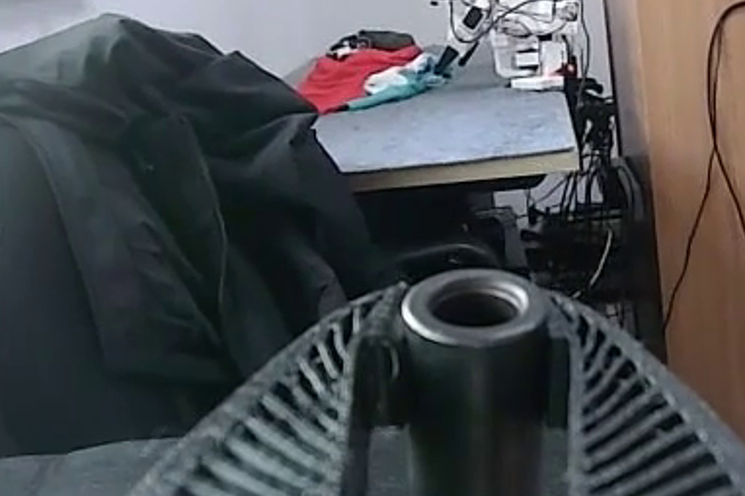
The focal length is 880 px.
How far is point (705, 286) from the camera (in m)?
1.255
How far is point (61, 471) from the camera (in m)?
0.464
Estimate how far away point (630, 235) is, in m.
1.424
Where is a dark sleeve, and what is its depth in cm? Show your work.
Location: (470, 420)
Opposite edges: (402, 416), (545, 416)
Size in the image = 545 - 402 = 143 px
Physical size ≈ 2.0 cm
Depth = focal length × physical size / size in the image = 880 × 2.0 / 143 = 12.3 cm
